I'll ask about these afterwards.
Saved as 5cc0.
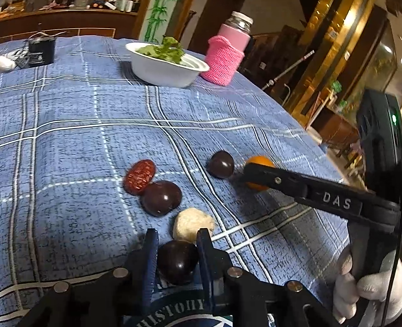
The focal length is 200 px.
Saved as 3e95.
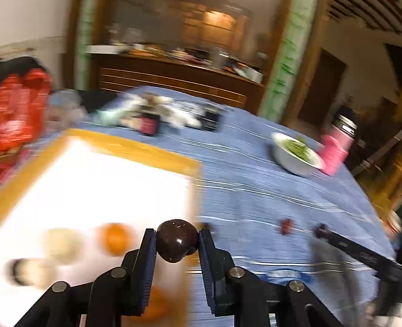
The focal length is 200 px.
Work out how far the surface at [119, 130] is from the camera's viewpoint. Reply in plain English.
Relative to the camera, the surface at [119, 130] sits at a depth of 0.394 metres.
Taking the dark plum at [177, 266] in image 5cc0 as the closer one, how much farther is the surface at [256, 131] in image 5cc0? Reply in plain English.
How much farther the surface at [256, 131] in image 5cc0 is than the dark plum at [177, 266] in image 5cc0 from the camera: 0.210 metres.
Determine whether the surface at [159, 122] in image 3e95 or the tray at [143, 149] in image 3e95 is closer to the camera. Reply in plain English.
Of the two, the surface at [159, 122] in image 3e95 and the tray at [143, 149] in image 3e95, the one nearest the camera is the tray at [143, 149] in image 3e95.
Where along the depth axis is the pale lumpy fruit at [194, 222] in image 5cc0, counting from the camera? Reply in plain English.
Relative to the camera, the pale lumpy fruit at [194, 222] in image 5cc0 sits at a depth of 0.134 metres.
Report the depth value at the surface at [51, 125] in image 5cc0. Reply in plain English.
The surface at [51, 125] in image 5cc0 lies at roughly 0.156 metres from the camera.
